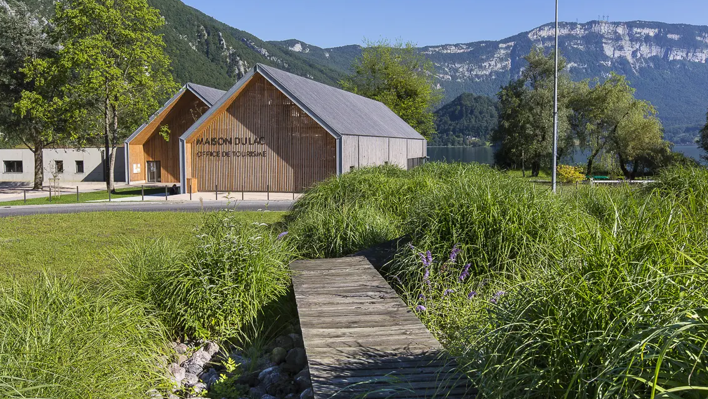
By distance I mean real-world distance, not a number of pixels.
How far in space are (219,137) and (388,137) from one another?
11.4 meters

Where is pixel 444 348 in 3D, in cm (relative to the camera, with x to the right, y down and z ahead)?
(70, 115, 422)

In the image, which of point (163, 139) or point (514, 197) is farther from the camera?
point (163, 139)

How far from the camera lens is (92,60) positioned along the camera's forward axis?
30053 mm

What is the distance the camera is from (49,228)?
15636mm

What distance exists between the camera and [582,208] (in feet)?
26.6

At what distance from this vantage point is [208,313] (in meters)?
6.31

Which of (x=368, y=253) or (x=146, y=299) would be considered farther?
(x=368, y=253)

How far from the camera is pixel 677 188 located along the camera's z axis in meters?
9.73

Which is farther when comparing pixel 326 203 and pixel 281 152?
pixel 281 152

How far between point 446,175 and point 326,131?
1551 cm

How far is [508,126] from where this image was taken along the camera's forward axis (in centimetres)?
5354

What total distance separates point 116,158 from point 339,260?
40.4 meters

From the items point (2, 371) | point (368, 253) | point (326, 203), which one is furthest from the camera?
point (326, 203)

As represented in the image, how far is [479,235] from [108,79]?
97.7 ft

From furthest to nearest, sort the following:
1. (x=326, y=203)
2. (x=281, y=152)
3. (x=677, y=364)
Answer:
(x=281, y=152)
(x=326, y=203)
(x=677, y=364)

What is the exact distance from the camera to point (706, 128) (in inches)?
1678

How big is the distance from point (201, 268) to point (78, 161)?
42.5 meters

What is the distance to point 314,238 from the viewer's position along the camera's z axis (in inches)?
361

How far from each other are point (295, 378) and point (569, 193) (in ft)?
20.4

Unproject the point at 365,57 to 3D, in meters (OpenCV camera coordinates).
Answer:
(1.24, -15.87, 60.64)

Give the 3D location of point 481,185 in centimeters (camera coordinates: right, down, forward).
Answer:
(177, -20, 758)

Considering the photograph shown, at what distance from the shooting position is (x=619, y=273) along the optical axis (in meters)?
3.34
